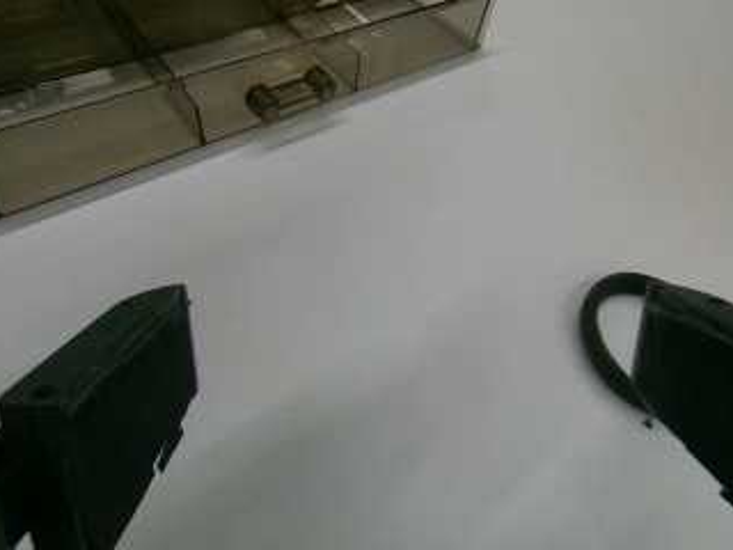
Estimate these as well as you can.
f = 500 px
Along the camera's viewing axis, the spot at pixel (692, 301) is 8 centimeters out.
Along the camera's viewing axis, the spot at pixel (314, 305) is 15 centimeters out.
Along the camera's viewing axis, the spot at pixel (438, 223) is 18 centimeters out.
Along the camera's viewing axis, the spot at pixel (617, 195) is 20 centimeters out.
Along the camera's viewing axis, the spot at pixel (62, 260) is 16 centimeters out.
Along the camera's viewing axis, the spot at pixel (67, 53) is 20 centimeters out.
